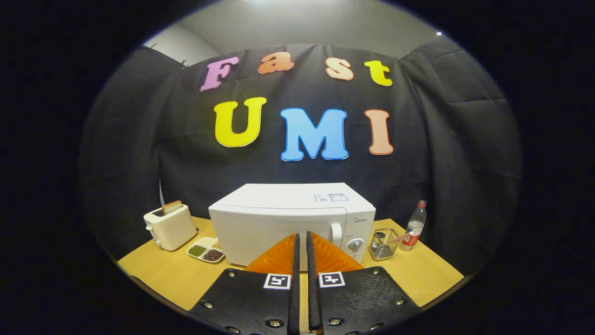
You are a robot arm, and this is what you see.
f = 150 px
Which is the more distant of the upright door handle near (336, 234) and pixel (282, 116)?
pixel (282, 116)
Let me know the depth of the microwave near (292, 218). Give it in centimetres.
approximately 30.8cm
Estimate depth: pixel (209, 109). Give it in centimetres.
approximately 70.1cm
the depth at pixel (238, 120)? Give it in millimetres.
approximately 724mm
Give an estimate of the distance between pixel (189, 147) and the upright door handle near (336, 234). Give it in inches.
approximately 34.9in
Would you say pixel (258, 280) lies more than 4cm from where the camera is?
yes
